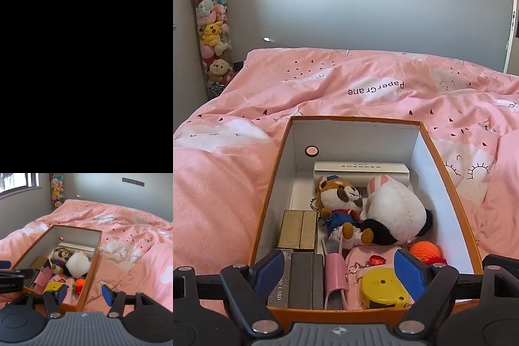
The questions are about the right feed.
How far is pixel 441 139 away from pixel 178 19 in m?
1.933

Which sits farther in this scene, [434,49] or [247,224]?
[434,49]

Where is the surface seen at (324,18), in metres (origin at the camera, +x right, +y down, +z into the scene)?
(-0.155, -1.222, 1.679)

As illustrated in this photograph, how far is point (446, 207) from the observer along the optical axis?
0.297 metres

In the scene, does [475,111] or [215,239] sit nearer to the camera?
[215,239]

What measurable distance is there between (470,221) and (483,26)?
1.998m

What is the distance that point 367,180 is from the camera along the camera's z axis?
391mm

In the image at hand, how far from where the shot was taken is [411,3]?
156.6cm

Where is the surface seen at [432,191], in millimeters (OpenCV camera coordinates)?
(127, 25, 348)

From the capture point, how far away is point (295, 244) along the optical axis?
0.885 feet

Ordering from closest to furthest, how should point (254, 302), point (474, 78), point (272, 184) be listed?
point (254, 302)
point (272, 184)
point (474, 78)

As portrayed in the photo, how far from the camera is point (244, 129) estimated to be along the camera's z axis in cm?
44.2

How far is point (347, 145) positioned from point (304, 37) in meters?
1.751

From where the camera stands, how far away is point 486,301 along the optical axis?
63 millimetres

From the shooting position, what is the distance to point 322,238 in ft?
1.004

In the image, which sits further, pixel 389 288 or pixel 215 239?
pixel 389 288

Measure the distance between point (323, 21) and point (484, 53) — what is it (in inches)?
53.33

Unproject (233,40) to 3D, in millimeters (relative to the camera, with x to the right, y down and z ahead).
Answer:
(-945, -1156, 1753)

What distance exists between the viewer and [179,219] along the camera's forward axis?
0.195 m

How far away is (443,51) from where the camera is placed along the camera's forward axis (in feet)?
5.811

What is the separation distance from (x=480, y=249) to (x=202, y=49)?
215.5 centimetres

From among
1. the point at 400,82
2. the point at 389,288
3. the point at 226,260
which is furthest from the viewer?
the point at 400,82

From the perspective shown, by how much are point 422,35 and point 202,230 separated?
2.052 meters
